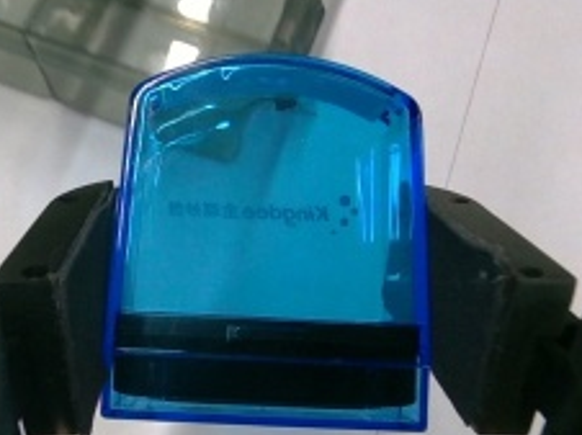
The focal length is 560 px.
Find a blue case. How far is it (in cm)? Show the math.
Pixel: (269, 317)
Opposite edges: (264, 422), (279, 54)
Size in the image = √((279 − 264)² + (422 − 54)²) = 368 px
Real size ≈ 5.5 cm
Distance = focal length × real size / size in the image = 560 × 5.5 / 368 = 8.4 cm
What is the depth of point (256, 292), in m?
0.081
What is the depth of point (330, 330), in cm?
7.9
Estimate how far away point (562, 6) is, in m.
0.211
